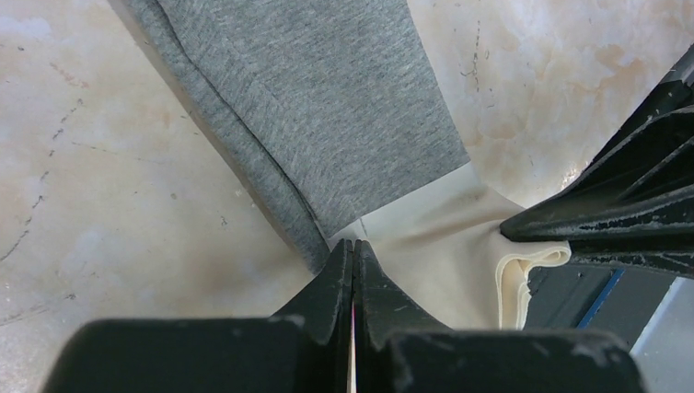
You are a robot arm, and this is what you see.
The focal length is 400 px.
### What's the depth of point (567, 120) in this frame?
[1] 11.3 centimeters
[2] 42.4 centimeters
[3] 82.0 centimeters
[4] 21.9 centimeters
4

### Length of the straight line joining the grey cloth near (325, 98) and point (233, 260)?
[1] 4.5 centimeters
[2] 6.6 centimeters
2

### How far off is point (272, 111) from point (674, 16)?
[1] 126.1 centimeters
[2] 29.4 centimeters
[3] 60.9 centimeters
[4] 260.9 centimeters
2

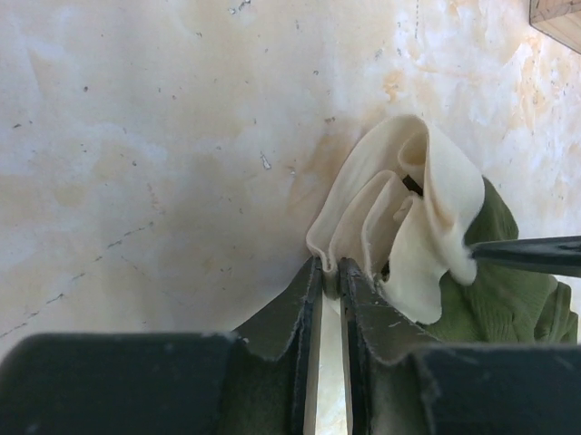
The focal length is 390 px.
### What's the depth of the cream waistband near (419, 208) in this frame?
[1] 20.1 centimeters
[2] 13.6 centimeters
2

### Length of the straight line joining point (117, 166) and the cream waistband near (419, 208)?
[1] 9.7 centimeters
[2] 6.3 centimeters
1

### How far off is point (252, 69) from point (339, 249)?
[1] 7.1 centimeters
[2] 11.5 centimeters
1

